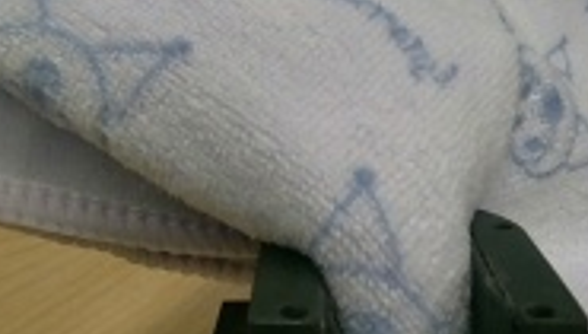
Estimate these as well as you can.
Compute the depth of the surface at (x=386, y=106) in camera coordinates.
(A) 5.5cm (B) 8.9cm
B
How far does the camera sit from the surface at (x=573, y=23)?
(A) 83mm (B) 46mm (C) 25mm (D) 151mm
D
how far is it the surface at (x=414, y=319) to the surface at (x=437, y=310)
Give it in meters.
0.003m
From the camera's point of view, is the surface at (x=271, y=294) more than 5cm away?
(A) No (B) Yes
B
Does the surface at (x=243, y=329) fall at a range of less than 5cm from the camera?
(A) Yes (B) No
B
